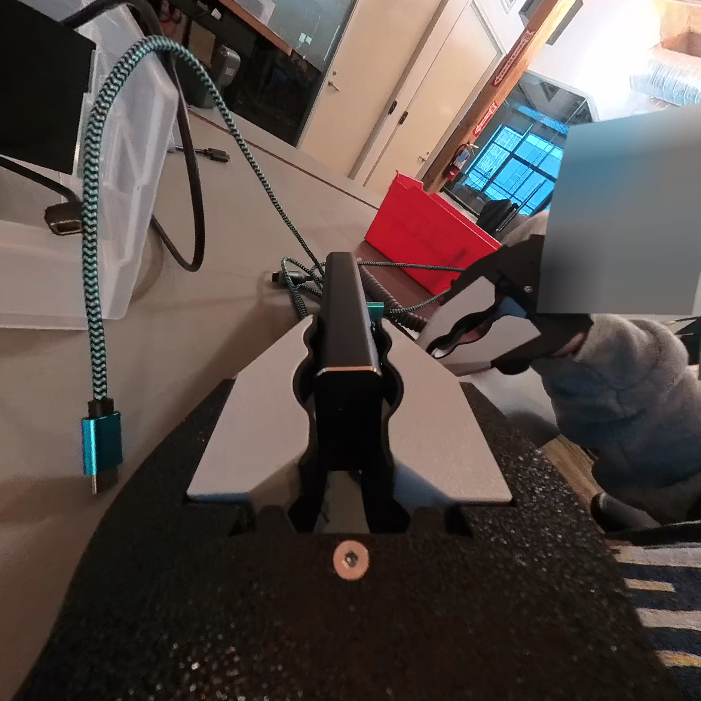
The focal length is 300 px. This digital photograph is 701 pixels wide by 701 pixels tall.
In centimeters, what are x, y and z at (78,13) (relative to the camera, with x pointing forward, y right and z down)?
(14.0, -12.7, -15.8)

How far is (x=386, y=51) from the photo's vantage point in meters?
3.485

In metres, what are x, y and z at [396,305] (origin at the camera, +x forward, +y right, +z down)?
(0.318, 0.048, -0.048)

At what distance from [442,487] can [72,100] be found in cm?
26.1

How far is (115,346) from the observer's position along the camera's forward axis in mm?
135

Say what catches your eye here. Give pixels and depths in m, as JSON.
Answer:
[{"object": "red bin", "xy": [424, 232], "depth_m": 0.429}, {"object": "table", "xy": [229, 225], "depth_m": 0.271}, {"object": "teal connector", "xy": [101, 446], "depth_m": 0.095}, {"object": "long black USB hub", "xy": [340, 299], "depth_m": 0.150}]

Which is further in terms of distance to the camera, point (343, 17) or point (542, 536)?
point (343, 17)

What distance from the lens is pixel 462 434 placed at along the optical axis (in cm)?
7.7

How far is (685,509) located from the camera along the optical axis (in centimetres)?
26.9

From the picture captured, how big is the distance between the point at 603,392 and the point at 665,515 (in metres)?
0.134

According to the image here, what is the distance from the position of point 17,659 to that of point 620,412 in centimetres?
37.0

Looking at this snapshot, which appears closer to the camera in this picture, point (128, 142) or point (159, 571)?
point (159, 571)

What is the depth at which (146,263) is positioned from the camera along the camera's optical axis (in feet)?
0.595

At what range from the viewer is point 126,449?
0.361 ft

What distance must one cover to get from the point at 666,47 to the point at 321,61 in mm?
4009

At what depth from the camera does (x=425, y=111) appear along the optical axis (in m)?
4.209

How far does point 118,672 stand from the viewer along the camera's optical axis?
0.038 metres

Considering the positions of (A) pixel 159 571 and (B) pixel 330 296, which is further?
(B) pixel 330 296
